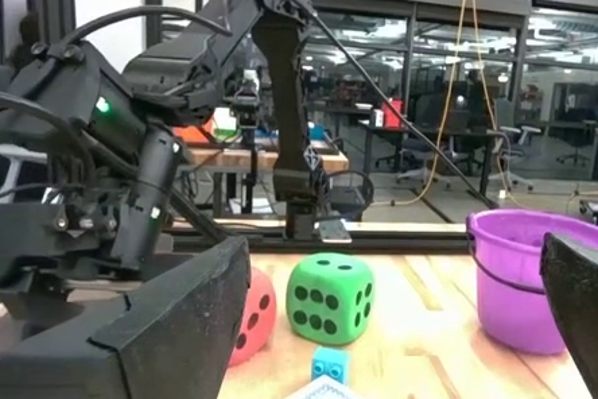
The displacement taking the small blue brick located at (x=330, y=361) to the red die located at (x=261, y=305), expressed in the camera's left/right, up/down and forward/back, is 7.3 cm left, 3.7 cm up and 5.0 cm forward.
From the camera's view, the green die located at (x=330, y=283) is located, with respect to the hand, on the left.
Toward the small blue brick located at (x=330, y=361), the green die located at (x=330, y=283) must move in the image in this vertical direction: down.
